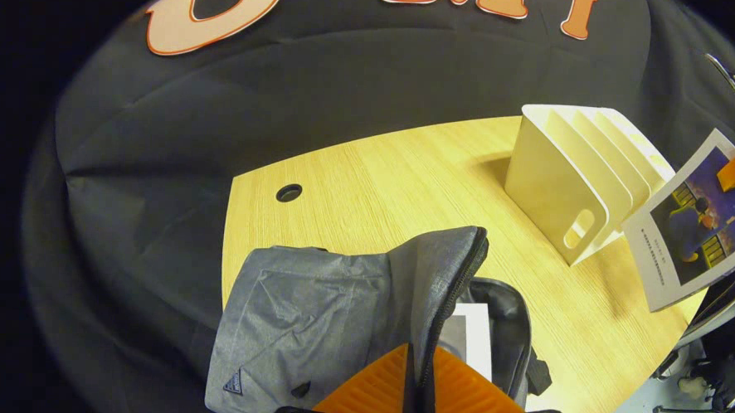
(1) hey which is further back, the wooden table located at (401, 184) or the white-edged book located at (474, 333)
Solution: the wooden table
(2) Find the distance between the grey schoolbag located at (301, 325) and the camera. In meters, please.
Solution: approximately 0.286m
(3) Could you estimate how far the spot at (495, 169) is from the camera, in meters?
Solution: approximately 0.558m
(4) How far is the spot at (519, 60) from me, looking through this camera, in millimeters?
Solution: approximately 527mm
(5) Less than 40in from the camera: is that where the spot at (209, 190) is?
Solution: yep
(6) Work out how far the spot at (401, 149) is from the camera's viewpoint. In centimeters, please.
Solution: approximately 64.6cm
